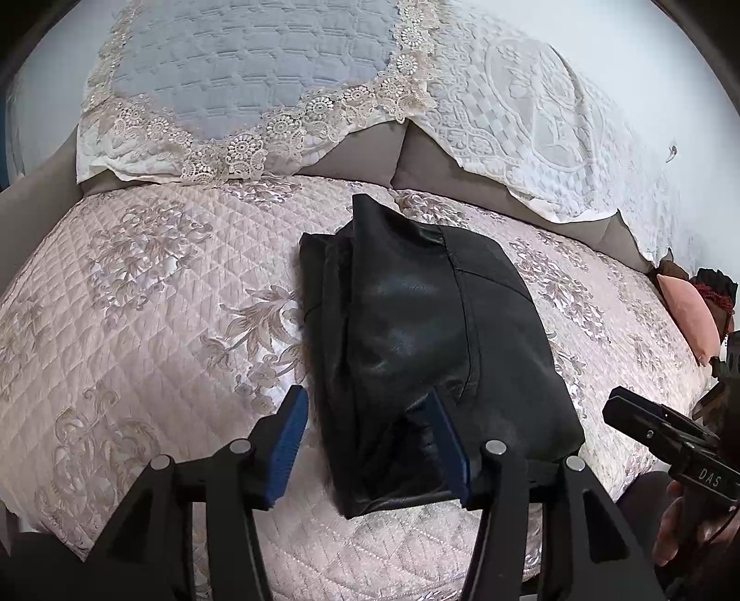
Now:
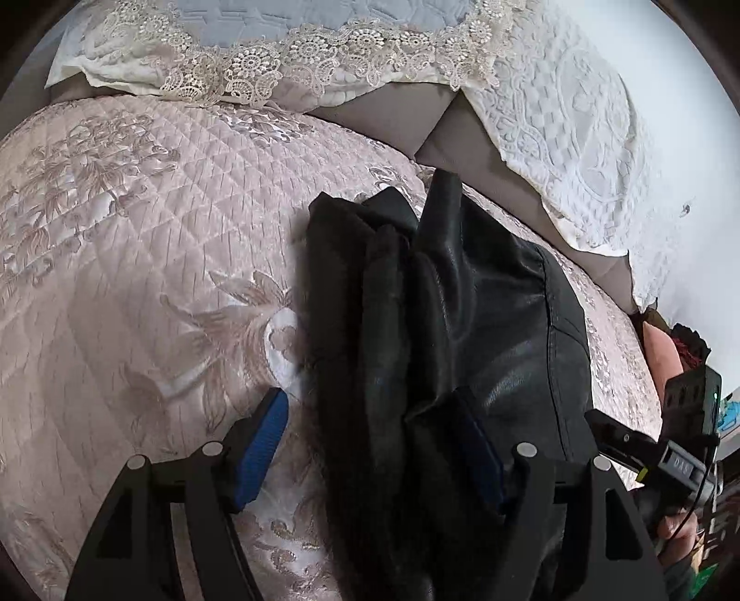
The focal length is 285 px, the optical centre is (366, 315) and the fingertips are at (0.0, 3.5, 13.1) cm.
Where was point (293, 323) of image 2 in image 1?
[295, 306]
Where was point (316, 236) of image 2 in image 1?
[305, 260]
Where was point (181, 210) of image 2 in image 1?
[223, 260]
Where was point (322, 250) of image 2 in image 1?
[309, 267]
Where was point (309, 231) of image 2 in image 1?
[301, 258]
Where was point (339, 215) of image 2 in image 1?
[316, 246]
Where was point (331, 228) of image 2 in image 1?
[315, 253]
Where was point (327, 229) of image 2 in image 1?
[311, 255]
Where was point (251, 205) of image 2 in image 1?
[264, 250]
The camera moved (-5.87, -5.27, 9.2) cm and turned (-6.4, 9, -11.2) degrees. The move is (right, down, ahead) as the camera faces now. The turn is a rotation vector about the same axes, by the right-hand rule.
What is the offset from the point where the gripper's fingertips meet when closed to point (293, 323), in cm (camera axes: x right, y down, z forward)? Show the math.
In image 1: (295, 306)
Lens distortion: small
Corrected for the turn = (295, 306) rotated by (6.4, -9, 11.2) degrees = (251, 253)
Disparity in y = 253 − 323 = -70 px
Pixels from centre = 253 − 315 = -62 px
Depth = (focal length × move down − pixels from centre × move ahead) ÷ disparity = (285 × (-5.27) − (-62) × 9.2) ÷ (-70) = (-1501.95 − (-570.4)) ÷ (-70) = -931.55 ÷ (-70) = 13.3 cm
Right of the camera = (x − centre x) × depth ÷ focal length = (293 − 366) × 13.3 ÷ 285 = -3.4 cm
Down from the camera = (y − centre y) × depth ÷ focal length = (323 − 315) × 13.3 ÷ 285 = 0.4 cm
From the fingertips = (right, down, depth) − fingertips = (-3.4, 0.4, 13.3) − (0.0, 3.5, 13.1) = (-3.4, -3.1, 0.2) cm
Between the fingers? no
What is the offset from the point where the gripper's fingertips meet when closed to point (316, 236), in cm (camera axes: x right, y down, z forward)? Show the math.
In image 1: (305, 260)
Lens distortion: small
Corrected for the turn = (305, 260) rotated by (6.4, -9, 11.2) degrees = (270, 207)
Disparity in x = 270 − 316 = -46 px
Pixels from centre = 270 − 366 = -96 px
Depth = (focal length × move right − pixels from centre × move ahead) ÷ disparity = (285 × (-5.87) − (-96) × 9.2) ÷ (-46) = (-1672.95 − (-883.2)) ÷ (-46) = -789.75 ÷ (-46) = 17.2 cm
Right of the camera ≈ -3.2 cm
Down from the camera ≈ -5.0 cm
From the fingertips = (right, down, depth) − fingertips = (-3.2, -5.0, 17.2) − (0.0, 3.5, 13.1) = (-3.2, -8.5, 4.1) cm
Between the fingers? no
